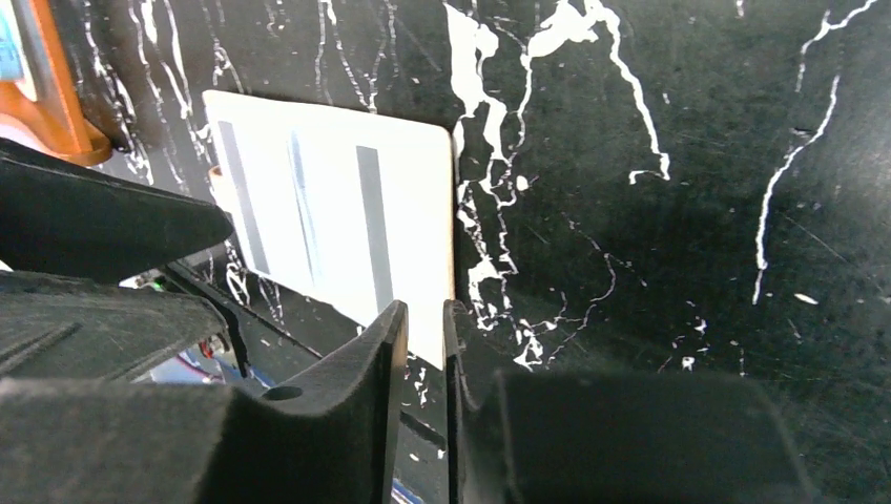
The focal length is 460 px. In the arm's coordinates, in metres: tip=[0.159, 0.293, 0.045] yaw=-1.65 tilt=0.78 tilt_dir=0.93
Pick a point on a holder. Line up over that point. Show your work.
Holder: pixel (316, 210)
Spot straight below the gripper: (479, 272)
Error right in the image ~ -0.088 m
Error up in the image ~ 0.005 m
Image right, in the arm's axes = (cos(yaw), sin(yaw)) = (cos(-1.65), sin(-1.65)) = (-0.079, -0.997)
Image up, in the arm's axes = (-sin(yaw), cos(yaw)) = (0.997, -0.079)
Move = error right * image right + error up * image up = -0.088 * (-0.079, -0.997) + 0.005 * (0.997, -0.079) = (0.012, 0.087) m
Goal = tip + move = (0.159, 0.293) + (0.012, 0.087) = (0.171, 0.380) m
Length of the move = sqrt(0.012**2 + 0.087**2) = 0.088 m
Lined up before moving (within 0.02 m)? 0.088 >= 0.02, so no
